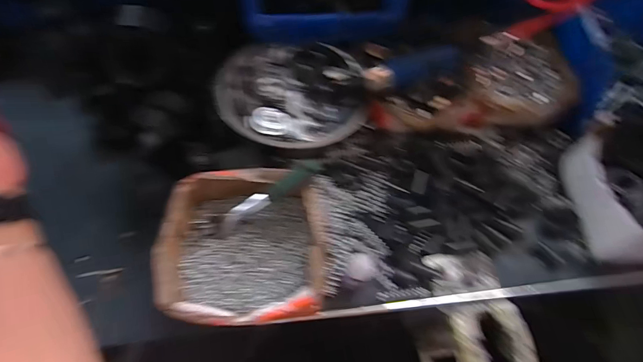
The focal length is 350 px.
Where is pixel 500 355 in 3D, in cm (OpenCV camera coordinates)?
(18.5, 17.9, 36.4)

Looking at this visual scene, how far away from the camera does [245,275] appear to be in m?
0.391

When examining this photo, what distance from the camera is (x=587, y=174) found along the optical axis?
41.8 cm

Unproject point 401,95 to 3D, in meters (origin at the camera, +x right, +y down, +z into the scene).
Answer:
(0.104, -0.110, 0.459)

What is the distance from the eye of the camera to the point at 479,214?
0.440 metres

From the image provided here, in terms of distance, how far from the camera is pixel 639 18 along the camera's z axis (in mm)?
537

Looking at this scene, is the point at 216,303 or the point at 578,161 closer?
the point at 216,303

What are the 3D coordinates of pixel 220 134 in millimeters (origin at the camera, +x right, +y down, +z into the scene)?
(-122, -56, 427)

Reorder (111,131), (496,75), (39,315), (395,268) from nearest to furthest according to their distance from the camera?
(39,315), (395,268), (111,131), (496,75)

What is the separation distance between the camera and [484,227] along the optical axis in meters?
0.435

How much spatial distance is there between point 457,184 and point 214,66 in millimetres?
338

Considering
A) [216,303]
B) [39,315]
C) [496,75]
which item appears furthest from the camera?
[496,75]

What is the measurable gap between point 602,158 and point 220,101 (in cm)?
45.9

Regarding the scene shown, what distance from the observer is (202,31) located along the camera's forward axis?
44.6 centimetres

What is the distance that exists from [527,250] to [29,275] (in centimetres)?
50.5

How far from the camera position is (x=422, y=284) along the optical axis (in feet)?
1.335

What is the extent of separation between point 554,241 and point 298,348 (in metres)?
0.349

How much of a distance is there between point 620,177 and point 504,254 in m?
0.154

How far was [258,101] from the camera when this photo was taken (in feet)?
1.559

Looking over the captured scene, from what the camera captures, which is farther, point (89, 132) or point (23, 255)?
point (89, 132)

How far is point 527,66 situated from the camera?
522 millimetres

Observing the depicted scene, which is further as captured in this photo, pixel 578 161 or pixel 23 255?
pixel 578 161

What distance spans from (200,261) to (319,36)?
1.044 feet
